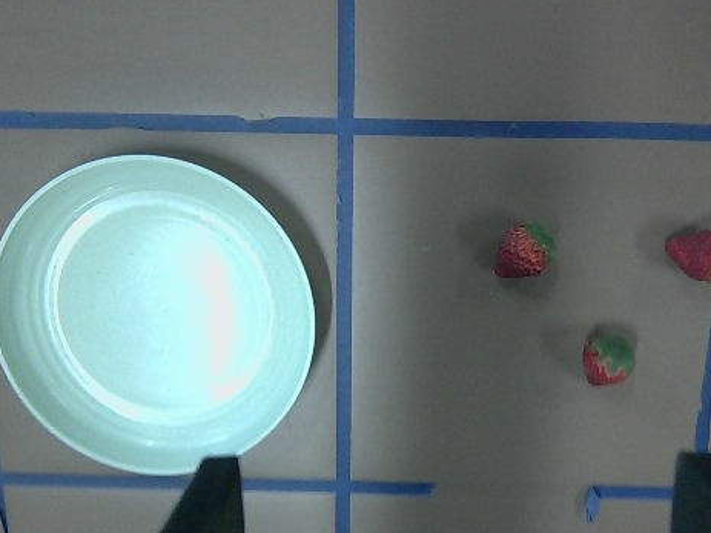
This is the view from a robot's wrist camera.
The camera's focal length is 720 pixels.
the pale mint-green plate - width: 0.200 m
